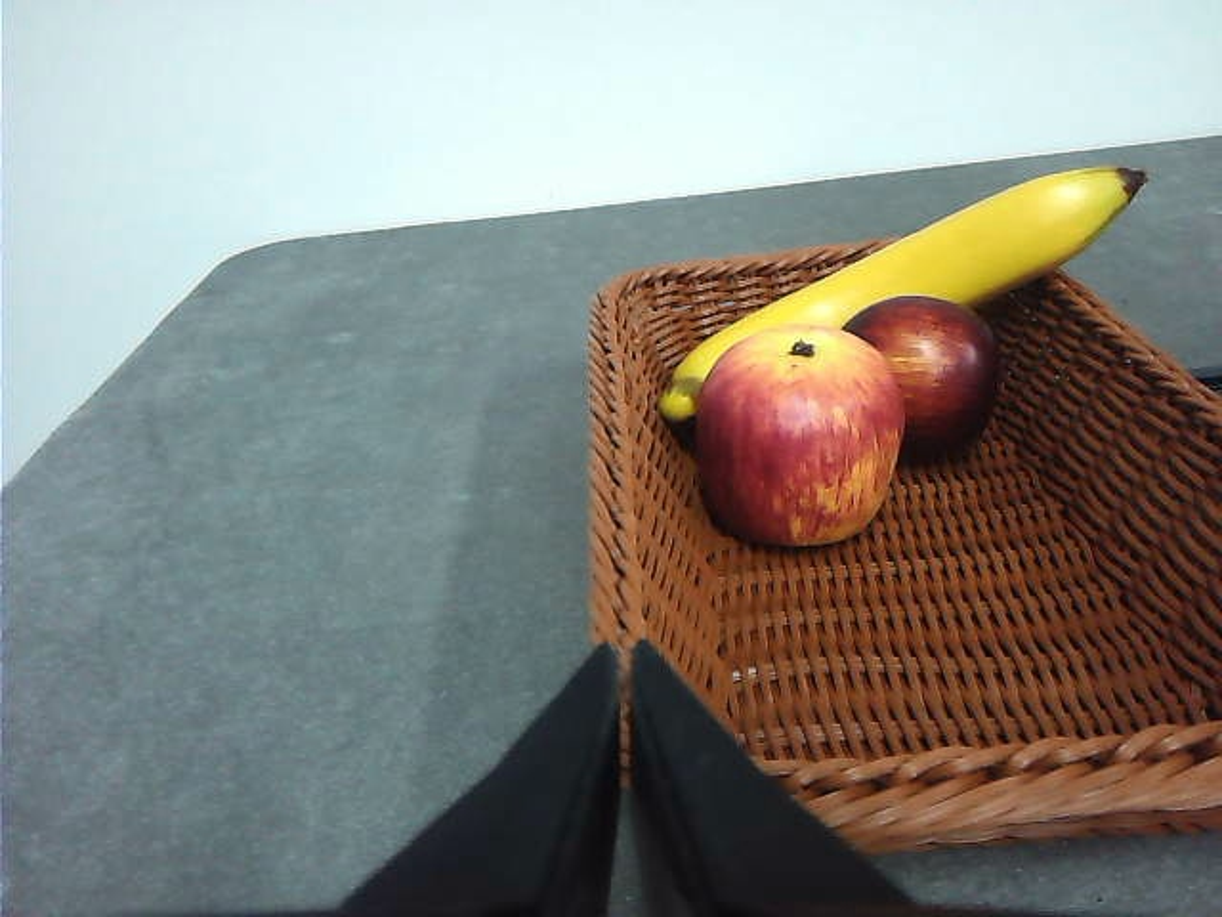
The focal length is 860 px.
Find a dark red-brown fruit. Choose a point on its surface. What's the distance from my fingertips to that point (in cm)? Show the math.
Where the fingertips would meet: pixel (632, 668), depth ≈ 12.3 cm
Dark red-brown fruit: pixel (927, 369), depth ≈ 31.0 cm
Ahead = object depth - fingertip depth = 31.0 - 12.3 = 18.7 cm
Right of the fingertips ≈ 10.7 cm
Down from the fingertips ≈ -6.2 cm
Straight-line distance = √(ahead² + right² + down²) = √(18.7² + 10.7² + (-6.2)²) = 22.4 cm
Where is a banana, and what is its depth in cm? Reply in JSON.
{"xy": [917, 268], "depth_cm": 35.4}
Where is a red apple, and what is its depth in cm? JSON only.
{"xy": [797, 432], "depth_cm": 26.9}
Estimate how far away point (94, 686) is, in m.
0.296
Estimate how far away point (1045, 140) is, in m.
0.704
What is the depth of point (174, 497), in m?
0.391
